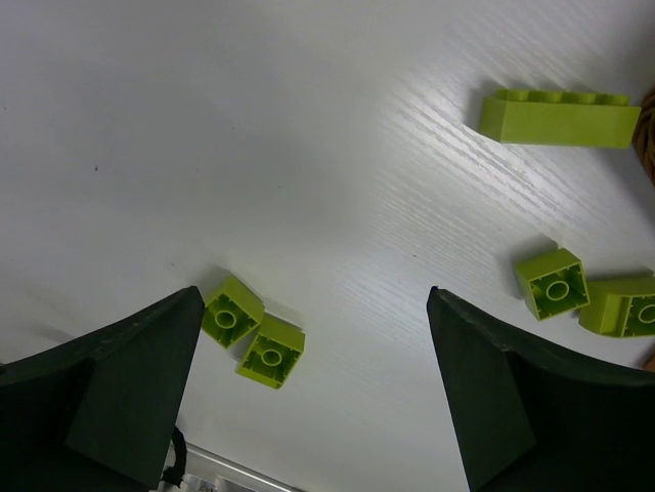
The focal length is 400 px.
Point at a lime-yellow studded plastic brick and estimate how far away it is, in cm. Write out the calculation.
Pixel: (517, 117)
Edge pixels: (558, 145), (561, 92)
Size in pixels = √((561 − 558)² + (145 − 92)²) = 53 px
Real size ≈ 2.4 cm
Depth = focal length × real size ÷ size in pixels = 400 × 2.4 ÷ 53 = 18.1 cm
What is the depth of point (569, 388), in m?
0.06
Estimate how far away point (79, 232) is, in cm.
24.2
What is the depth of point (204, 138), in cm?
21.9
